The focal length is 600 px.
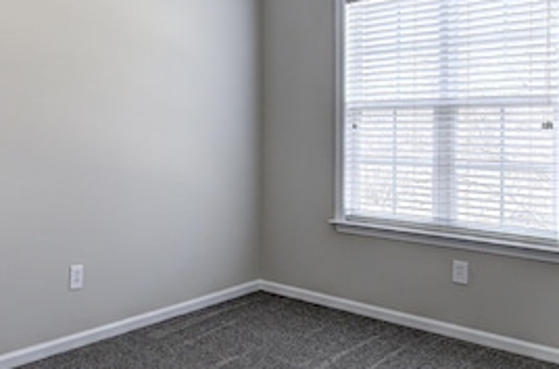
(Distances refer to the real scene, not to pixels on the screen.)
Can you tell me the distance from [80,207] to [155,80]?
956mm

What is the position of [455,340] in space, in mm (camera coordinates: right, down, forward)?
(955, 879, 3822)

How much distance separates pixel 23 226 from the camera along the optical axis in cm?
296

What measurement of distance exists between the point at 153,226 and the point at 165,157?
45 cm

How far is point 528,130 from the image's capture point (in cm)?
357

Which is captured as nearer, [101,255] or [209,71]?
[101,255]

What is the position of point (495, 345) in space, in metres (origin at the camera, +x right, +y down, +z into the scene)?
(1.13, 0.87, 3.73)

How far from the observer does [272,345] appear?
3.55 meters

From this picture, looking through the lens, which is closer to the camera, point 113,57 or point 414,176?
point 113,57

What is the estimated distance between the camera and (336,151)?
13.9 feet

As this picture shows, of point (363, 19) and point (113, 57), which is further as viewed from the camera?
point (363, 19)

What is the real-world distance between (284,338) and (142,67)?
182 centimetres

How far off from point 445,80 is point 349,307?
62.1 inches

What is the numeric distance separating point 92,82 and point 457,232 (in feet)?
7.50

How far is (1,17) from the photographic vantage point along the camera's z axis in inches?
108

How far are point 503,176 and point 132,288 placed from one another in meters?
2.21

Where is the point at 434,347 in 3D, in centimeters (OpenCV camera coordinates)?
(82, 89, 370)

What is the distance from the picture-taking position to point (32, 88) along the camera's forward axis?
115 inches

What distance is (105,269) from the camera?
3.44m

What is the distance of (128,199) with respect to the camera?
3.55 meters

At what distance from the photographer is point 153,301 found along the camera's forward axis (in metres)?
3.78
